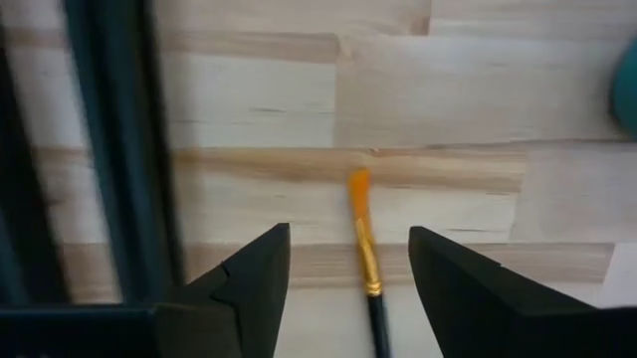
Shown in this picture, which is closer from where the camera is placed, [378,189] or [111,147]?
[111,147]

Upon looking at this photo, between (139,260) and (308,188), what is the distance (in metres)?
0.07

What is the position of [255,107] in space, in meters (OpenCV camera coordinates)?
(-0.026, -0.029, 0.128)

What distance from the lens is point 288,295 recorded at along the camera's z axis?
0.15 metres

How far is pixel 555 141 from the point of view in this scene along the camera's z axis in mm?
136

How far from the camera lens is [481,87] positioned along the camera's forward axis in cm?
12.8

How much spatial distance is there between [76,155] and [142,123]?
4.2 cm

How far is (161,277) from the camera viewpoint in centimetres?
12.7

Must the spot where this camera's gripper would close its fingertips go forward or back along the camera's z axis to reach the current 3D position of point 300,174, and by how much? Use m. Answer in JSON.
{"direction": "forward", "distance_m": 0.027}

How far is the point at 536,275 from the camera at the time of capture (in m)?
0.16

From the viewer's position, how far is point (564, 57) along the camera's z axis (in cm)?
12.5

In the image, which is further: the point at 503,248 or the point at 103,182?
the point at 503,248

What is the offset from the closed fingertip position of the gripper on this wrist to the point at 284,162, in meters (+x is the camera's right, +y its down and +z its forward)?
(-0.026, -0.027, 0.026)

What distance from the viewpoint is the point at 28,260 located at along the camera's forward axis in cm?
12.6

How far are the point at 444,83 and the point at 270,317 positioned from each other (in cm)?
10.6

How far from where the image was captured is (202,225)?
0.468 feet

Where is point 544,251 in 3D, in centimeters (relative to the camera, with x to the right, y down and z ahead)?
(10.6, 3.3, 15.2)

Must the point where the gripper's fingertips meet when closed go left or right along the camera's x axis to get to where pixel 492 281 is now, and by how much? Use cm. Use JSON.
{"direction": "right", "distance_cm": 2.6}

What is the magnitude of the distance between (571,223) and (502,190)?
0.04 meters

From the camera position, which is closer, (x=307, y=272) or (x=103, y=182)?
(x=103, y=182)

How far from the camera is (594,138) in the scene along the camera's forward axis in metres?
0.14

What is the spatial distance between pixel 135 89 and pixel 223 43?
1.39 inches

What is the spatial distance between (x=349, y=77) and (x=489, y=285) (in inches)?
3.53

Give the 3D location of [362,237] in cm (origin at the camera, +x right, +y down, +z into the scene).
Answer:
(1.9, 2.5, 14.5)

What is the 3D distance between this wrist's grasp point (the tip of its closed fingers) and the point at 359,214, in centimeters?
3.3
